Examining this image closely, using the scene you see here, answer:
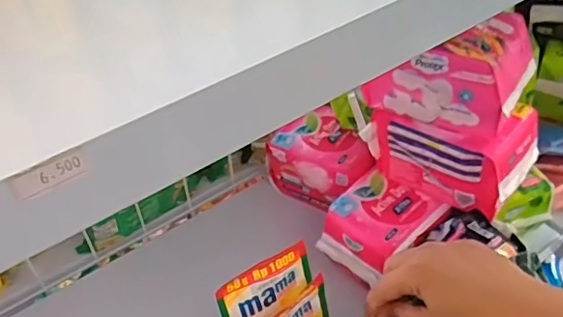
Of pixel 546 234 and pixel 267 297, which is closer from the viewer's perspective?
pixel 267 297

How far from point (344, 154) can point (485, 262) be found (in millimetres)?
244

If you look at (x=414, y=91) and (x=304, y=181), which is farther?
(x=304, y=181)

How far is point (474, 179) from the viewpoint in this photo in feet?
1.648

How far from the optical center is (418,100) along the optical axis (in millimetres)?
506

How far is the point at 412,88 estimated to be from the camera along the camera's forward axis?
1.649ft

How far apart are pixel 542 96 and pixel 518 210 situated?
0.466ft

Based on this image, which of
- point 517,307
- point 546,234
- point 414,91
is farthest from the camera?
point 546,234

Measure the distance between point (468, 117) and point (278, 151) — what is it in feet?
0.753

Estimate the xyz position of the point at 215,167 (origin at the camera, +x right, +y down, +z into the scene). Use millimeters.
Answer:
(-85, 12, 693)

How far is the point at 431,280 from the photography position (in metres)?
0.388

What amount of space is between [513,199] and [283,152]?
0.820 ft

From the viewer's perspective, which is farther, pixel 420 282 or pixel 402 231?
pixel 402 231

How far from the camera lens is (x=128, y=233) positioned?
2.051 ft

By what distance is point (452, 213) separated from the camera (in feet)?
1.775

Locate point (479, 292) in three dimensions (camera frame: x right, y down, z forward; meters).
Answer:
(0.136, 0.092, 0.372)

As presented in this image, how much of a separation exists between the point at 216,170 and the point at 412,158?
0.270m

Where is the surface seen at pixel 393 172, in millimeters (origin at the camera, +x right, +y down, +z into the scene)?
(118, 15, 572)

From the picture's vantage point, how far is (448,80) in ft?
1.556

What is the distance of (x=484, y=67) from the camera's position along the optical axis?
0.450 m

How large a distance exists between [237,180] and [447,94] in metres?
0.311

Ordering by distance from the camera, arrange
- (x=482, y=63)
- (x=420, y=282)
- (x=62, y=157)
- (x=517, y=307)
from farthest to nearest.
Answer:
(x=482, y=63) > (x=420, y=282) > (x=517, y=307) > (x=62, y=157)

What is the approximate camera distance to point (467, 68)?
0.459 meters
